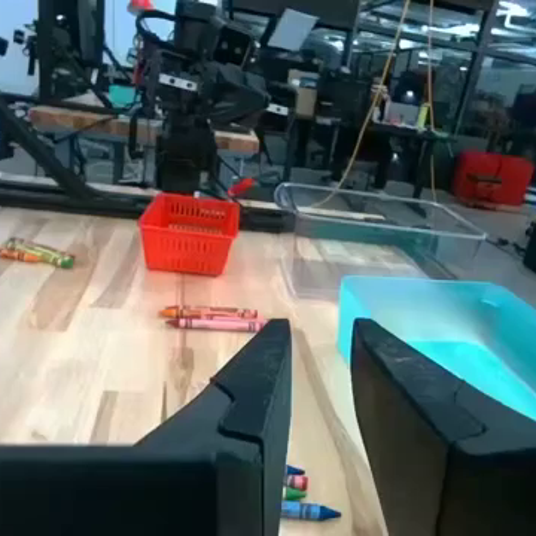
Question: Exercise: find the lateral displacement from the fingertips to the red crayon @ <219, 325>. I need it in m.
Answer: 0.069 meters to the left.

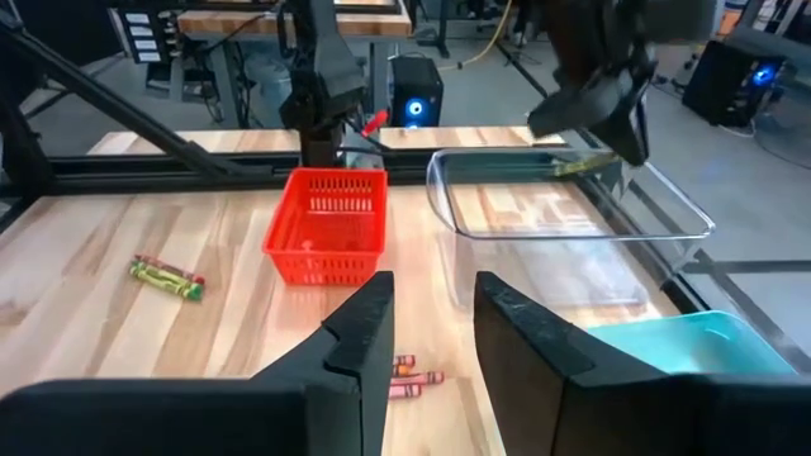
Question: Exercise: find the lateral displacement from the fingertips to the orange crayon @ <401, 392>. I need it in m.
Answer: 0.012 meters to the left.

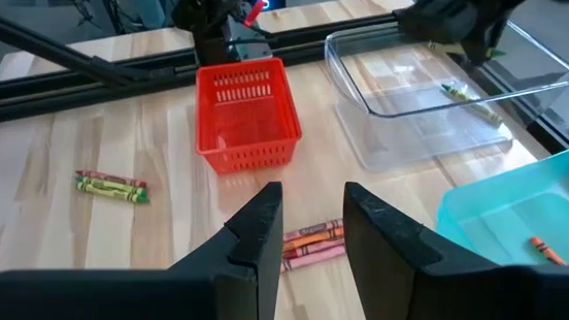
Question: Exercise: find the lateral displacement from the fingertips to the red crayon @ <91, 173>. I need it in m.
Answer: 0.244 meters to the left.

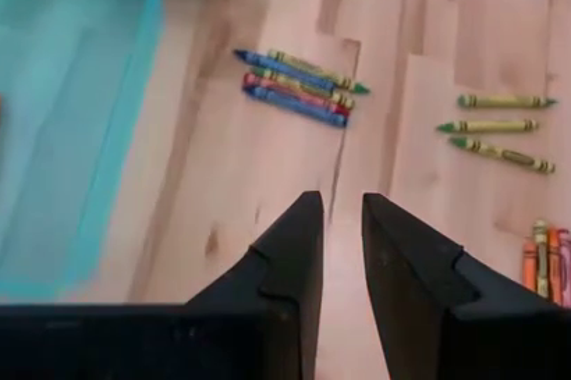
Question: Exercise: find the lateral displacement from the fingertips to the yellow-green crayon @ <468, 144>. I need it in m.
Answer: 0.128 meters to the right.

